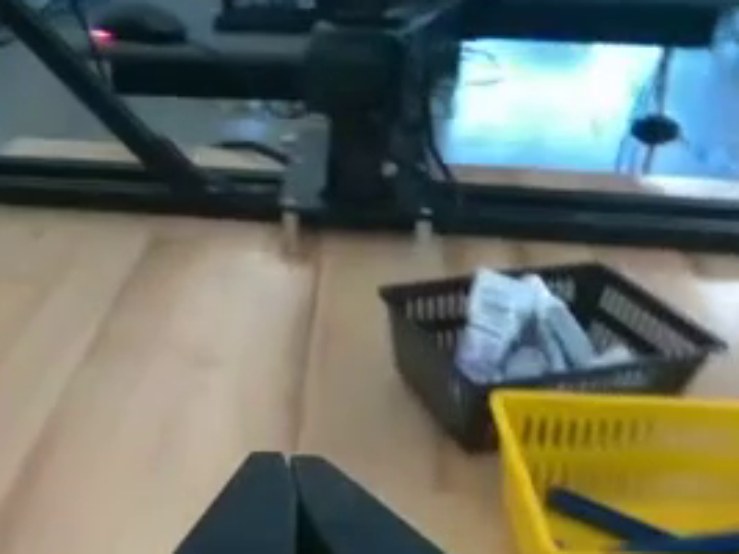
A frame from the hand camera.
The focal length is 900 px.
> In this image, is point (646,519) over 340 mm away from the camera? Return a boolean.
true
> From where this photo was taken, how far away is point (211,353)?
about 551 mm
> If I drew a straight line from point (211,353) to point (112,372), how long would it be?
about 64 mm
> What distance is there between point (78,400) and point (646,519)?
about 302 mm
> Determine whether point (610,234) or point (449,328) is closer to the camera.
point (449,328)
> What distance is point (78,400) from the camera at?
about 492 mm
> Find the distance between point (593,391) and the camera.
about 481 mm
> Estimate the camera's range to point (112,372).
about 520 mm
